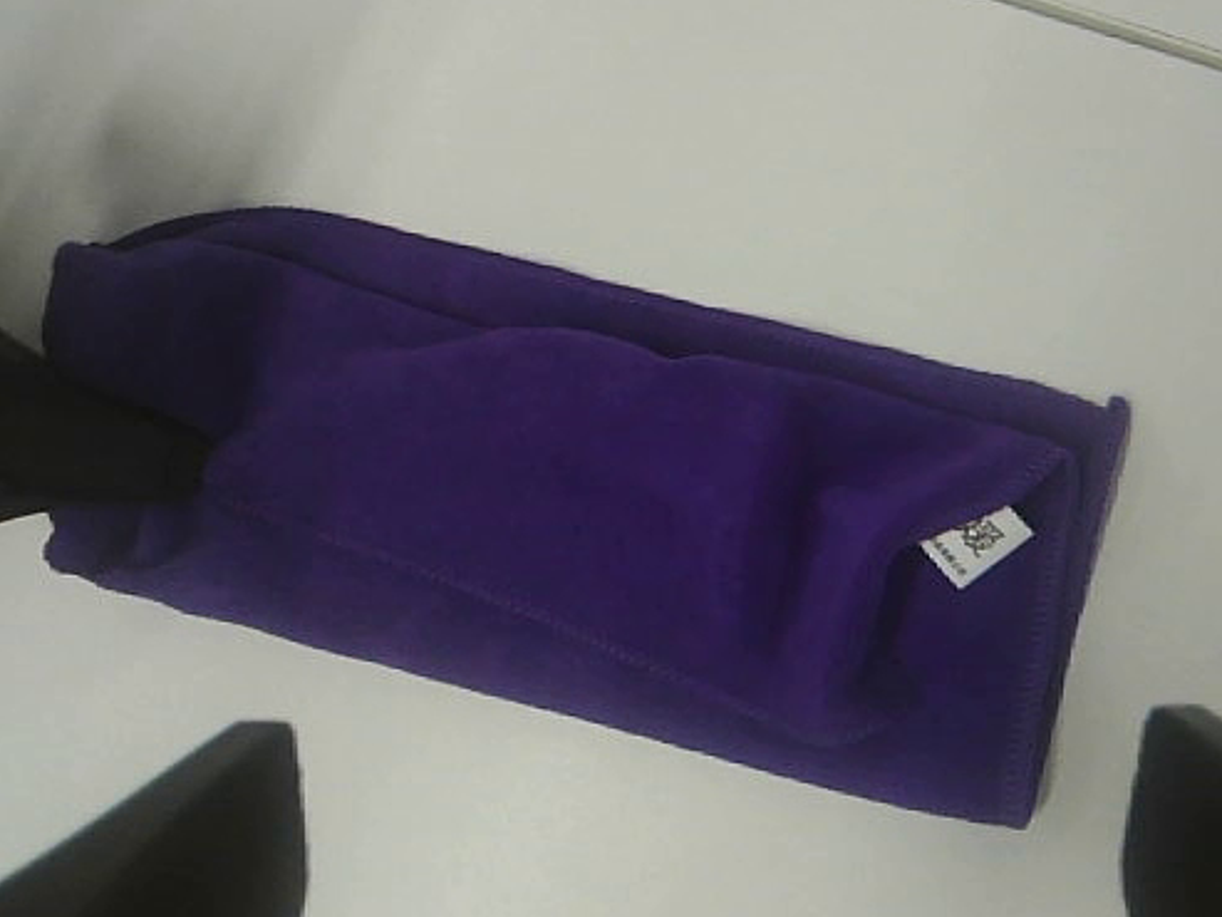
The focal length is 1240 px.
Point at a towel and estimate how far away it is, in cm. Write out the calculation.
Pixel: (588, 514)
Edge pixels: (509, 700), (606, 283)
Apparent size = √((606 - 509)² + (700 - 283)²) = 428 px
True size ≈ 12.2 cm
Depth = focal length × true size / apparent size = 1240 × 12.2 / 428 = 35.3 cm
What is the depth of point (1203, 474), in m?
0.32
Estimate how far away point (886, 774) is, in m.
0.32
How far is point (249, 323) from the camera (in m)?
0.37
